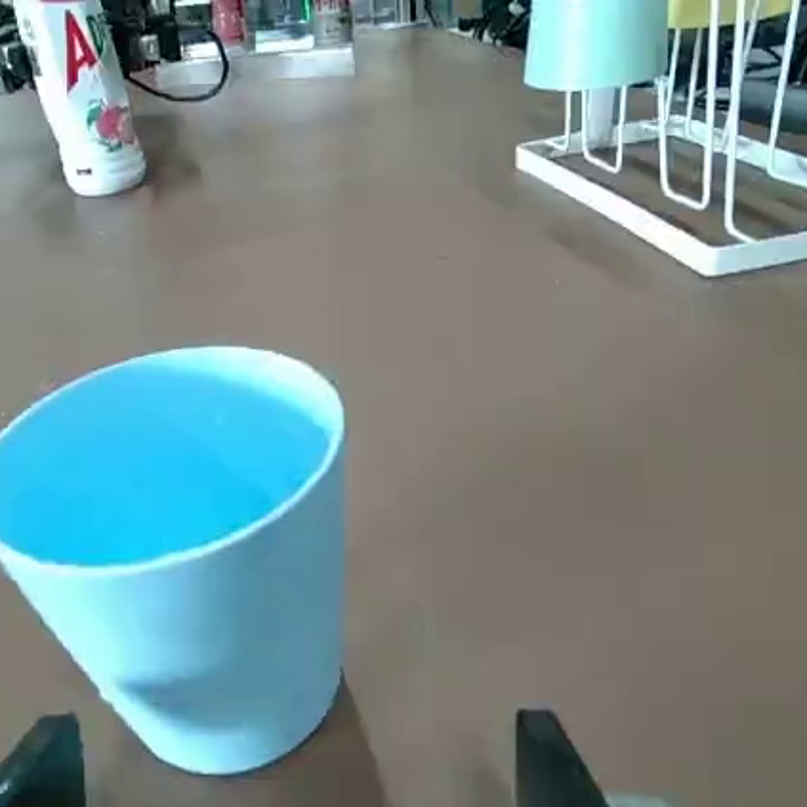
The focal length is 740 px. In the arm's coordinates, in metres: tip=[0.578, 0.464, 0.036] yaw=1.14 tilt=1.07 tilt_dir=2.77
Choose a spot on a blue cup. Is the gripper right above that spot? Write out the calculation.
Blue cup: pixel (159, 504)
Spot straight below the gripper: (324, 798)
Error right in the image: about -0.038 m
Error up in the image: about 0.053 m
Image right, in the arm's axes = (cos(yaw), sin(yaw)) = (cos(1.14), sin(1.14)) = (0.418, 0.909)
Image up, in the arm's axes = (-sin(yaw), cos(yaw)) = (-0.909, 0.418)
Move = error right * image right + error up * image up = -0.038 * (0.418, 0.909) + 0.053 * (-0.909, 0.418) = (-0.064, -0.012) m
New position = tip + move = (0.578, 0.464) + (-0.064, -0.012) = (0.514, 0.452) m
Distance to move = sqrt((-0.064)^2 + (-0.012)^2) = 0.065 m
Lined up (within 0.02 m)? 0.065 >= 0.02, so no
